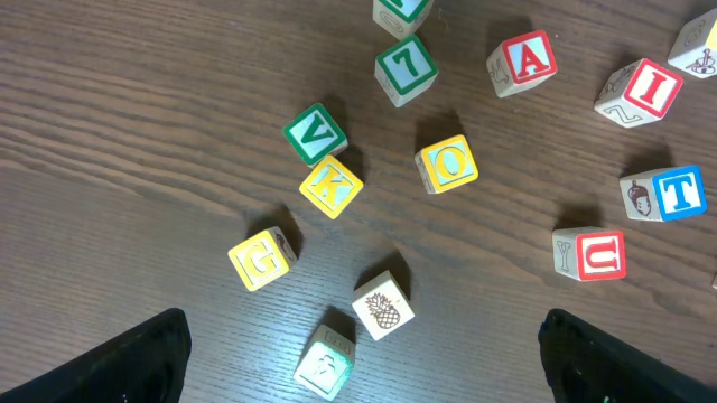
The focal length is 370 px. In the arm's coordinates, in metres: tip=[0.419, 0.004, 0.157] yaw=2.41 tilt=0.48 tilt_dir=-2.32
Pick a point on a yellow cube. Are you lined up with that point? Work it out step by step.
Yellow cube: at (332, 185)
Where the gripper would land: (356, 253)
Gap right in the picture ≈ -0.016 m
Gap up in the picture ≈ 0.046 m
Picture right, in the arm's axes = (cos(yaw), sin(yaw)) = (cos(2.41), sin(2.41)) = (-0.744, 0.668)
Picture up, in the arm's axes = (-sin(yaw), cos(yaw)) = (-0.668, -0.744)
Move = gap right * picture right + gap up * picture up = -0.016 * (-0.744, 0.668) + 0.046 * (-0.668, -0.744) = (-0.019, -0.045) m
New position = tip + move = (0.419, 0.004) + (-0.019, -0.045) = (0.400, -0.041) m
Distance to move = sqrt((-0.019)^2 + (-0.045)^2) = 0.049 m
Lined up (within 0.02 m)? 0.049 >= 0.02, so no
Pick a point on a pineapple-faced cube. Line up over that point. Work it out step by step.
Pineapple-faced cube: at (382, 307)
Where the gripper would land: (356, 253)
Gap right in the picture ≈ 0.016 m
Gap up in the picture ≈ -0.030 m
Picture right, in the arm's axes = (cos(yaw), sin(yaw)) = (cos(2.41), sin(2.41)) = (-0.744, 0.668)
Picture up, in the arm's axes = (-sin(yaw), cos(yaw)) = (-0.668, -0.744)
Move = gap right * picture right + gap up * picture up = 0.016 * (-0.744, 0.668) + (-0.030) * (-0.668, -0.744) = (0.008, 0.033) m
New position = tip + move = (0.419, 0.004) + (0.008, 0.033) = (0.427, 0.037) m
Distance to move = sqrt(0.008^2 + 0.033^2) = 0.034 m
Lined up before moving (within 0.02 m)? 0.034 >= 0.02, so no
